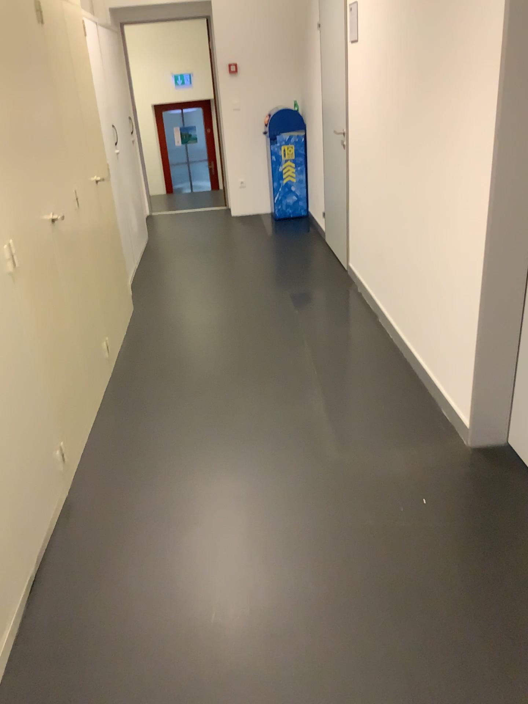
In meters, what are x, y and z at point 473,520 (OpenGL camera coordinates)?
(0.73, -0.61, -2.03)

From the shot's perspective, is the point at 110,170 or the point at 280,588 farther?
the point at 110,170

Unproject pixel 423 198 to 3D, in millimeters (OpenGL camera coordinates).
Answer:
(736, 670, -2684)

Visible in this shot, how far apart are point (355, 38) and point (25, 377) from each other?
9.58ft

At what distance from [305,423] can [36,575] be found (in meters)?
1.25

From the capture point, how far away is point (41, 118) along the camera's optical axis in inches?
92.1

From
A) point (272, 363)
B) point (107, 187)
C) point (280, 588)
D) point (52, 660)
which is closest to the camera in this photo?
point (52, 660)

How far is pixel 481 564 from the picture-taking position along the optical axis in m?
1.85

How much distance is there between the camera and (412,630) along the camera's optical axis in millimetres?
1651

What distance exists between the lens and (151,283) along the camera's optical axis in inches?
181

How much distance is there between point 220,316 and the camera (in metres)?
3.89

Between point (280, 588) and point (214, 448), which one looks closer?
point (280, 588)

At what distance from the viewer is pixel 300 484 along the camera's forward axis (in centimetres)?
227

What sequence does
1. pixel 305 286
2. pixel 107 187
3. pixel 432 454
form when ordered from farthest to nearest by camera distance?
pixel 305 286
pixel 107 187
pixel 432 454

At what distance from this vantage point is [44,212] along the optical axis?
88.7 inches

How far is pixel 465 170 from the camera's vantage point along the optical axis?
2.17m

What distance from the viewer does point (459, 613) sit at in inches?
66.5

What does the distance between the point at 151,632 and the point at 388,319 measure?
233 centimetres

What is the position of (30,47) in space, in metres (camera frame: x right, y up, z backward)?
(-0.90, 1.15, -2.27)

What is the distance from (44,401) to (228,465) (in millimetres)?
776

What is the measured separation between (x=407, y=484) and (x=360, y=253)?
87.2 inches

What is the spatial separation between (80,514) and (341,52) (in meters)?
3.84

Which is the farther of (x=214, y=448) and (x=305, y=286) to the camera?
(x=305, y=286)
